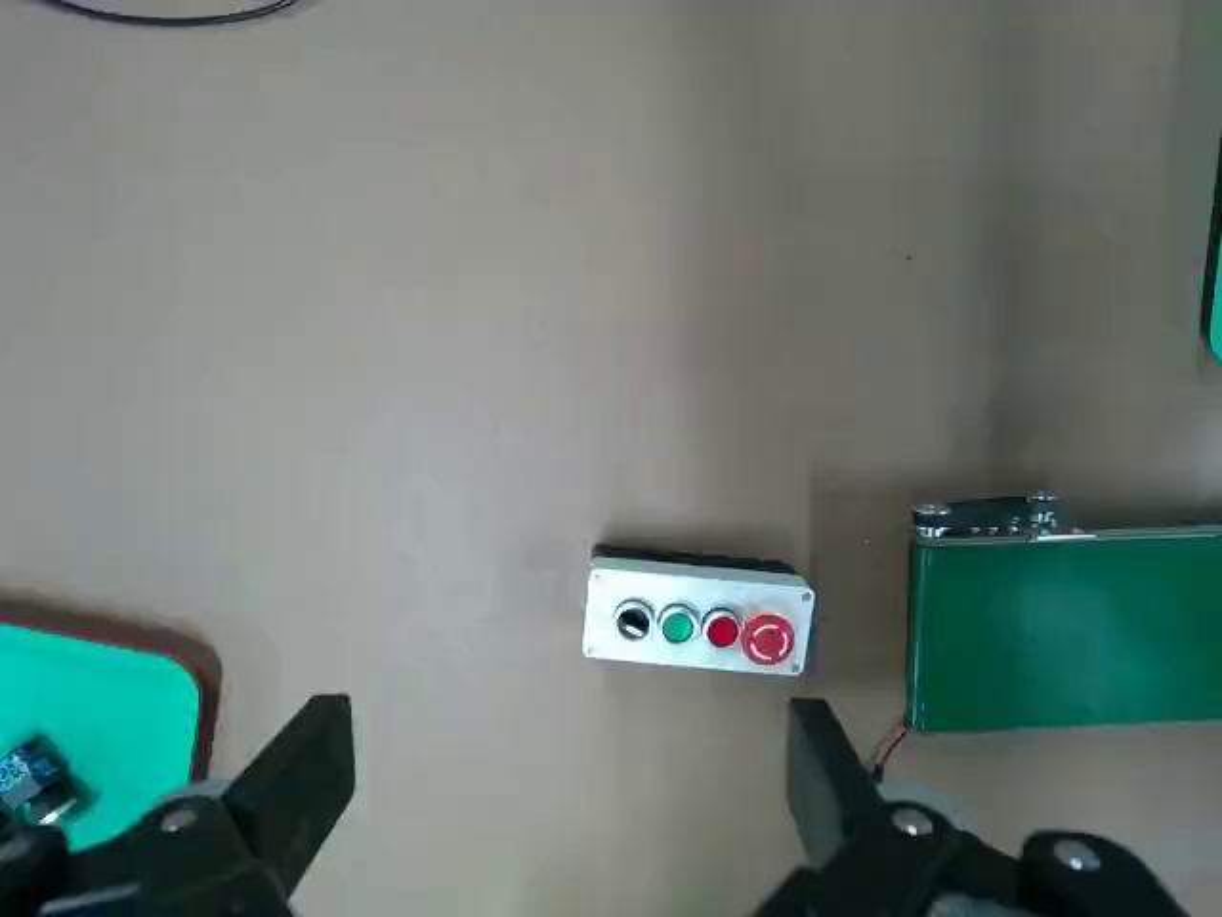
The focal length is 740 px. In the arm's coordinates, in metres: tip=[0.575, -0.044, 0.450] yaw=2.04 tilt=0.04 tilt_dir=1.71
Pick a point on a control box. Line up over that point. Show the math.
Control box: pixel (697, 623)
Where the gripper would land: (594, 454)
Error right in the image ≈ 0.077 m
Error up in the image ≈ -0.118 m
Image right, in the arm's axes = (cos(yaw), sin(yaw)) = (cos(2.04), sin(2.04)) = (-0.452, 0.892)
Image up, in the arm's axes = (-sin(yaw), cos(yaw)) = (-0.892, -0.452)
Move = error right × image right + error up × image up = 0.077 × (-0.452, 0.892) + (-0.118) × (-0.892, -0.452) = (0.070, 0.122) m
New position = tip + move = (0.575, -0.044) + (0.070, 0.122) = (0.645, 0.078) m
Length of the move = √(0.070² + 0.122²) = 0.141 m
Lined up before the move (within 0.02 m)? 0.141 ≥ 0.02, so no
